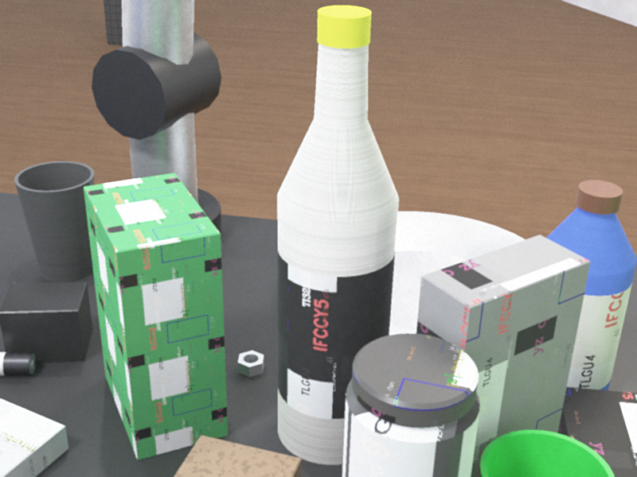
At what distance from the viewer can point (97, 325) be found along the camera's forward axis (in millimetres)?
736

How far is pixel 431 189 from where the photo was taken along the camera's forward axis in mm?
2514

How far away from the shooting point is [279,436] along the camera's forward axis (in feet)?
2.007

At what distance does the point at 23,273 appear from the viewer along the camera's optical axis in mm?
810

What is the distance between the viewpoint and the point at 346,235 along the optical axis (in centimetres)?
50.7

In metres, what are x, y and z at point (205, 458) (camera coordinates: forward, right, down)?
(0.498, -0.065, 0.128)

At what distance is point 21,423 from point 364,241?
274mm

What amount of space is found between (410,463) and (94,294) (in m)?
0.442

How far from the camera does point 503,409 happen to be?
499 mm

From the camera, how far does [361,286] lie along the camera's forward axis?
0.527 metres

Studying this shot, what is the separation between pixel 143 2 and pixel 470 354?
45.2cm

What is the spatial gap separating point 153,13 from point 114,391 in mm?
328

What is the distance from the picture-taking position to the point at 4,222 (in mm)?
903

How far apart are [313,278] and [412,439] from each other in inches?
5.53

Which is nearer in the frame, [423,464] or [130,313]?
[423,464]

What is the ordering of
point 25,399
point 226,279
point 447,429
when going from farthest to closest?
point 226,279 > point 25,399 > point 447,429

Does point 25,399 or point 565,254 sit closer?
point 565,254

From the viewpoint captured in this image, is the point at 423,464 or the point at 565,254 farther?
the point at 565,254

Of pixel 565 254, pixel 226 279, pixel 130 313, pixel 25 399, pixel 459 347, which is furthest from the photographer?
pixel 226 279

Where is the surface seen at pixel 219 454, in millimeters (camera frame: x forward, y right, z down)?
(501, -58, 126)

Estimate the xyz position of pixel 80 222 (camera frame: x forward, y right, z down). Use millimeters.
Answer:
(774, -215, -14)

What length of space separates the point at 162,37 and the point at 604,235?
41.2cm

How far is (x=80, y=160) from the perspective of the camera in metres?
2.655
